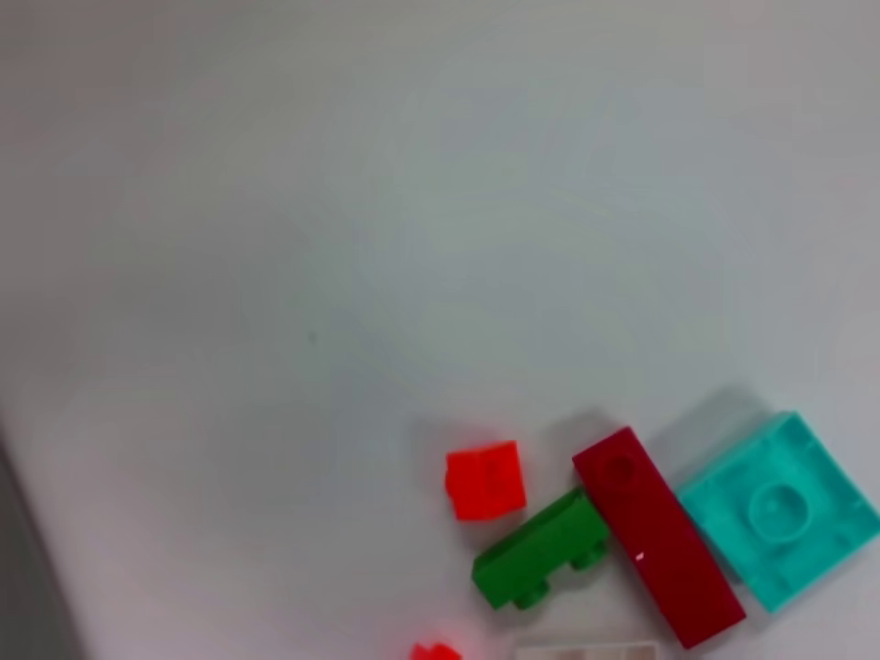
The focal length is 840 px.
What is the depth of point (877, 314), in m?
0.192
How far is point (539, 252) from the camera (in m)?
0.200
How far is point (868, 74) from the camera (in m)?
0.193
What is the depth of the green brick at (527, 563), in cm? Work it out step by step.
Physical size: about 3.0 cm
Edge pixels: (484, 593), (599, 516)
Size in the image = sqrt((599 - 484)^2 + (593 - 516)^2) = 138 px
Distance = focal length * physical size / size in the image = 840 * 3.0 / 138 = 18.3 cm
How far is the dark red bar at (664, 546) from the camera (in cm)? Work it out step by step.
Physical size: about 4.7 cm
Edge pixels: (599, 442), (717, 631)
Size in the image = sqrt((717 - 599)^2 + (631 - 442)^2) = 223 px
Distance = focal length * physical size / size in the image = 840 * 4.7 / 223 = 17.7 cm
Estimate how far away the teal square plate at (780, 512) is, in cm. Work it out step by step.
Physical size: about 3.1 cm
Edge pixels: (722, 555), (836, 465)
Size in the image = sqrt((836 - 722)^2 + (555 - 465)^2) = 145 px
Distance = focal length * physical size / size in the image = 840 * 3.1 / 145 = 18.0 cm
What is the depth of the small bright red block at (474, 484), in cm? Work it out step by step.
Physical size: about 1.7 cm
Edge pixels: (447, 490), (522, 475)
Size in the image = sqrt((522 - 447)^2 + (490 - 475)^2) = 76 px
Distance = focal length * physical size / size in the image = 840 * 1.7 / 76 = 18.8 cm
